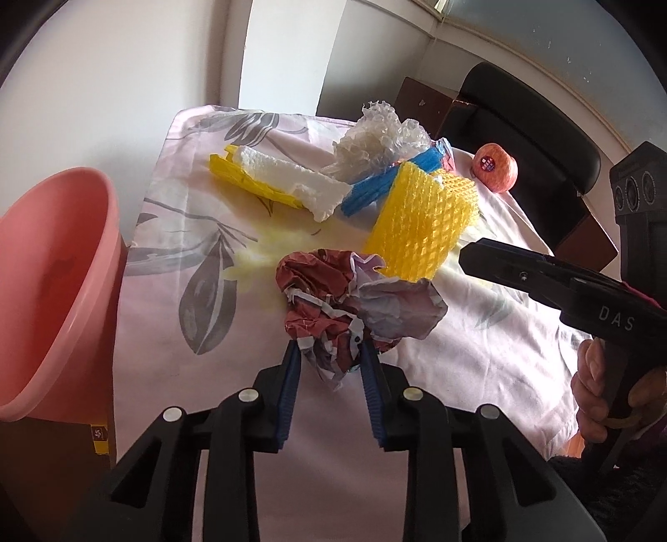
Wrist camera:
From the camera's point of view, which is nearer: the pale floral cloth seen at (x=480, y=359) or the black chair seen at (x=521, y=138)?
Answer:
The pale floral cloth
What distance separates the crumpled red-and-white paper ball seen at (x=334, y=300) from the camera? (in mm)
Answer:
About 129mm
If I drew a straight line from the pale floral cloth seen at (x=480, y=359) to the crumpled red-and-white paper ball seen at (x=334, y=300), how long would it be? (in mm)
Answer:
About 124mm
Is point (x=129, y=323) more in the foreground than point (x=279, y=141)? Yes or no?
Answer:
Yes
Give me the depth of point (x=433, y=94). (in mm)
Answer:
About 592mm
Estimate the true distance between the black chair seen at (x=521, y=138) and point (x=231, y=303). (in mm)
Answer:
About 1285mm
